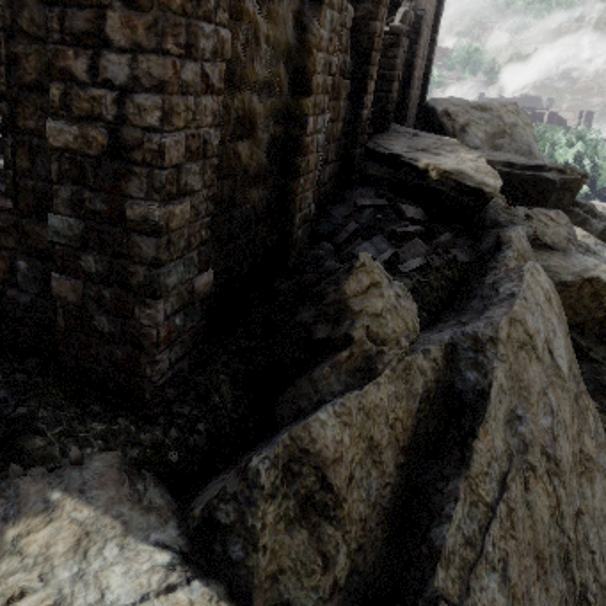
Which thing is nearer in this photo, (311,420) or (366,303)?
(311,420)

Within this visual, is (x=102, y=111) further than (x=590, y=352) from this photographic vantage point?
No

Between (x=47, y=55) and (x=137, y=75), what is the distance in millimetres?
1362

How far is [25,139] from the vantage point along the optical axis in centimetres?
584

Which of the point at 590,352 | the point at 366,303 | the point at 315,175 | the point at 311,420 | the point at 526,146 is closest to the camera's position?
the point at 311,420

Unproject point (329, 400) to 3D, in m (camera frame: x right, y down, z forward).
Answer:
(0.25, 1.10, 6.66)

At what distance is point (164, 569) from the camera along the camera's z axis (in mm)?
4697

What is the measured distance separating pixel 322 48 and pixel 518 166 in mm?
16060

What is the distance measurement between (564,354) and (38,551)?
1037cm

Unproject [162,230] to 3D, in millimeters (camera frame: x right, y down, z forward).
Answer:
(-1380, -714, 5349)

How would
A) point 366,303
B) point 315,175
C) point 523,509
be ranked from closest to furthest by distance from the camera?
1. point 366,303
2. point 523,509
3. point 315,175

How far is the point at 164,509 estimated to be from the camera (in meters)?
5.44

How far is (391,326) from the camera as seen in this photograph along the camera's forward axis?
318 inches

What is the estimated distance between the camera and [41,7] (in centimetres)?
529

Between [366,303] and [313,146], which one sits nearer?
[366,303]

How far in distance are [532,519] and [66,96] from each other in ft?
27.3

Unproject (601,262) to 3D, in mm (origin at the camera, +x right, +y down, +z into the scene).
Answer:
(8116, -1196, 17331)

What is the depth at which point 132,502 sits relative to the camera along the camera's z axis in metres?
5.28

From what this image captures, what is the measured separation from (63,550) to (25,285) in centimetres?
332

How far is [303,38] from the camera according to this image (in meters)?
8.85

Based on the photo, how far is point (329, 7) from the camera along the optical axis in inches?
357

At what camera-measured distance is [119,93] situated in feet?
16.4

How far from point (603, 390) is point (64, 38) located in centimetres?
1416
